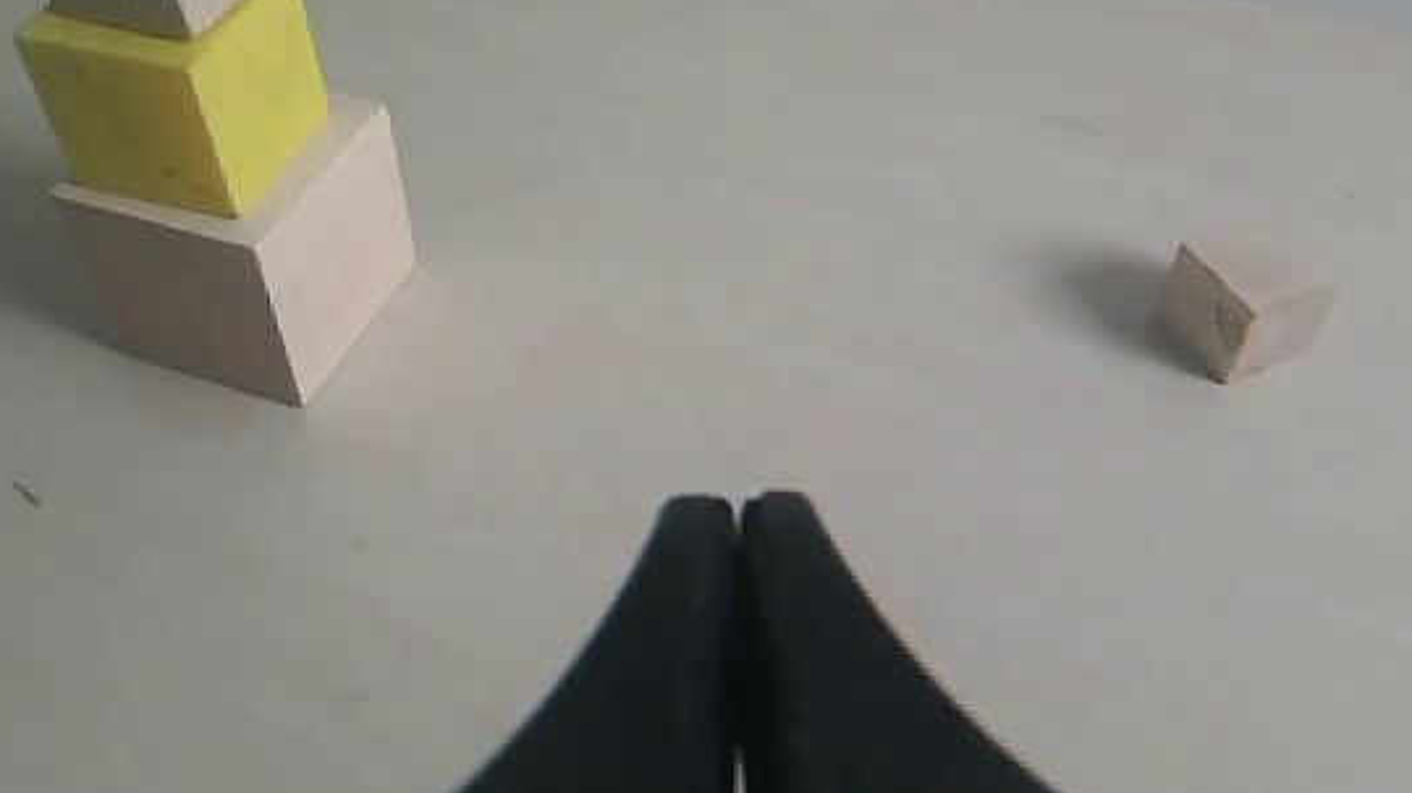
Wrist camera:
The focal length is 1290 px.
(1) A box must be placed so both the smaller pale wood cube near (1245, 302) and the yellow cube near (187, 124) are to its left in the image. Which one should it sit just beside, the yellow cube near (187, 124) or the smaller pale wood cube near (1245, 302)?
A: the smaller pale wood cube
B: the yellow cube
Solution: A
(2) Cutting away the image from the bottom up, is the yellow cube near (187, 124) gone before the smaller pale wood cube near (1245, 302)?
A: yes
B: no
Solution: B
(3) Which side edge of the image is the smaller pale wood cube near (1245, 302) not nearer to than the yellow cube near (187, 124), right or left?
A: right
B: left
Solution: B
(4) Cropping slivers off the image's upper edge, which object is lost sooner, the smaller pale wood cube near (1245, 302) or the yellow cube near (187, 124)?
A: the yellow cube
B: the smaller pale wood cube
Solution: A
